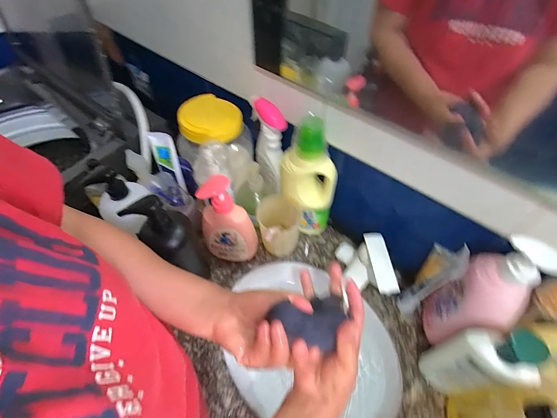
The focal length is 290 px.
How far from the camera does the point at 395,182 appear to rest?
0.489m

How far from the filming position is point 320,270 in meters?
0.606

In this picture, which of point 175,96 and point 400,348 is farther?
point 175,96

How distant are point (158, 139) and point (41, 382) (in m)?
0.431

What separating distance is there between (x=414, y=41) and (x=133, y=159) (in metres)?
0.688

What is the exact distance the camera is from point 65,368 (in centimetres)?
20.0

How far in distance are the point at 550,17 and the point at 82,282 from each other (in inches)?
33.83

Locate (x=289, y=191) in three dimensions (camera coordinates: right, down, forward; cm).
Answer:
(2.1, -3.4, 55.6)

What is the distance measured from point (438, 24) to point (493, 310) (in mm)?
588

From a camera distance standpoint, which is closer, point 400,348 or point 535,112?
point 400,348

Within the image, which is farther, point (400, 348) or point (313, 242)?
point (313, 242)

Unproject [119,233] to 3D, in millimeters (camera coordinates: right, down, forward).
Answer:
(-204, 31, 371)

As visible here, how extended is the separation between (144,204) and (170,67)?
0.510m

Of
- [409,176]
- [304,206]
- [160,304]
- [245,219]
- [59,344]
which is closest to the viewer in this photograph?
[59,344]

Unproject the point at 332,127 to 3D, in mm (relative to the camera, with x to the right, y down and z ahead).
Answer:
(95, -143, 499)

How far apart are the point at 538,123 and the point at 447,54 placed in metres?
1.221

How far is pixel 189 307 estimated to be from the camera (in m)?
0.354

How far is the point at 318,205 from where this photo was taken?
0.562m

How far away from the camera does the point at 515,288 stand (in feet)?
1.180

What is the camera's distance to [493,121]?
1.830 feet

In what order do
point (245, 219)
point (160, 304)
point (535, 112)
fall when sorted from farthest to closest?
point (535, 112), point (245, 219), point (160, 304)

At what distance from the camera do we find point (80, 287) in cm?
23.3

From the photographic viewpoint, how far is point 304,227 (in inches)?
24.76
